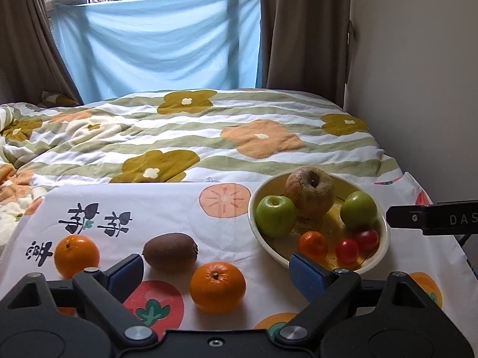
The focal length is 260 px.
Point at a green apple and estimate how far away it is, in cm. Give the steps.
Pixel: (276, 216)
Endpoints: (275, 195), (275, 237)
Span in the image = 237 - 195 = 42 px
True span ~ 5.3 cm
Depth = focal length * true span / span in the image = 260 * 5.3 / 42 = 32.8 cm
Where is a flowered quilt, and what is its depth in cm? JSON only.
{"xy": [21, 151], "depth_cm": 89.5}
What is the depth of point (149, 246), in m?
0.306
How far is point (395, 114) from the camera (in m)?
0.930
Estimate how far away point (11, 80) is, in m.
1.217
